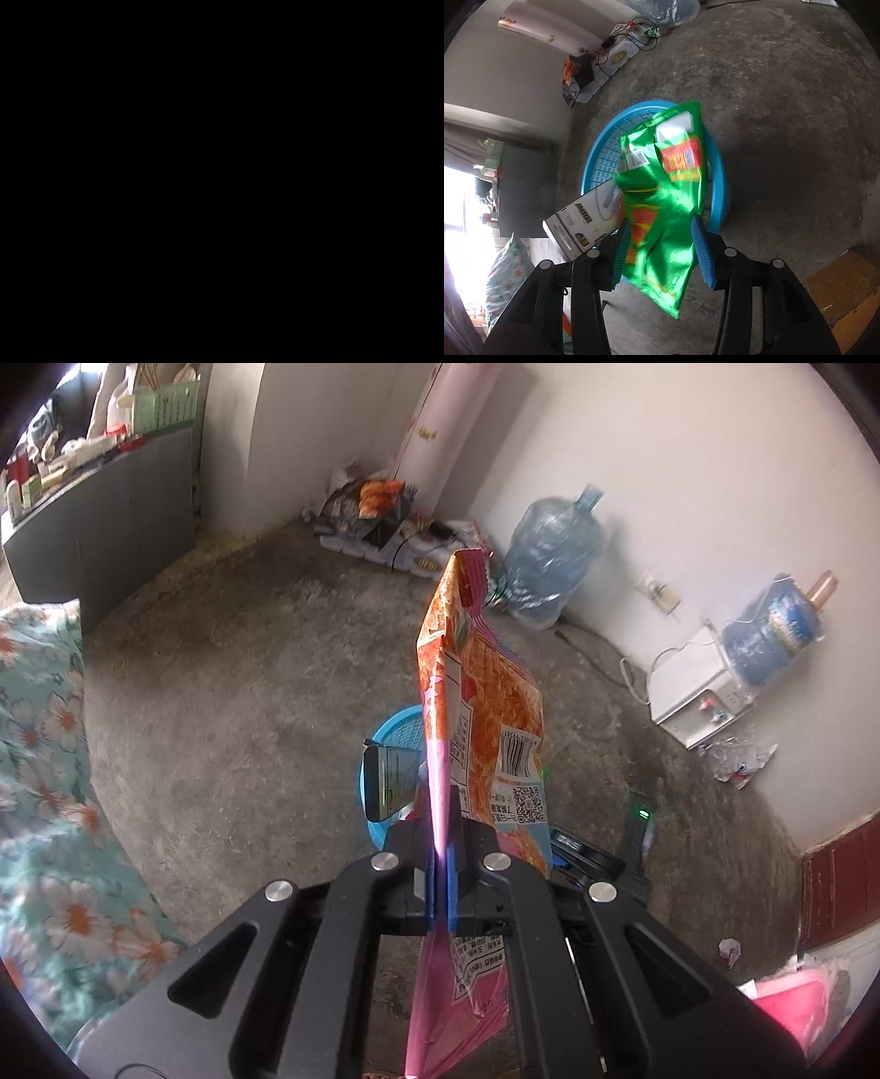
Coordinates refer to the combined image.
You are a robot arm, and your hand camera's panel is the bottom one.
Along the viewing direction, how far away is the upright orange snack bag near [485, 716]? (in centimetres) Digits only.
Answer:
14.4
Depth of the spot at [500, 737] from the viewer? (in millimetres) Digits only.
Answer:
148
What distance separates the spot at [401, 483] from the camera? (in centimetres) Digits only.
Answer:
82.6
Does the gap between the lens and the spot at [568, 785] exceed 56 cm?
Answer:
Yes
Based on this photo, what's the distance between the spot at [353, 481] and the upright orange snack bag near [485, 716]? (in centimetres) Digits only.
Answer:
99.6
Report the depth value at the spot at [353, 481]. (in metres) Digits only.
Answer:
0.807
